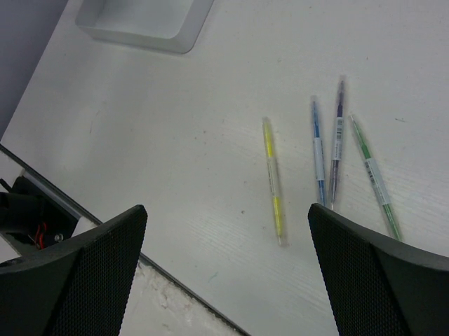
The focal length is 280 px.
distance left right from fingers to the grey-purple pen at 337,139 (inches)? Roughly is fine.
right: 5 inches

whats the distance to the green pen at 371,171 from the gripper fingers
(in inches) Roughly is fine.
around 7 inches

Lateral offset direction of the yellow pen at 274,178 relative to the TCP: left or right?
right

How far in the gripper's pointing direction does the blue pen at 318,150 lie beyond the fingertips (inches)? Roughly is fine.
around 5 inches

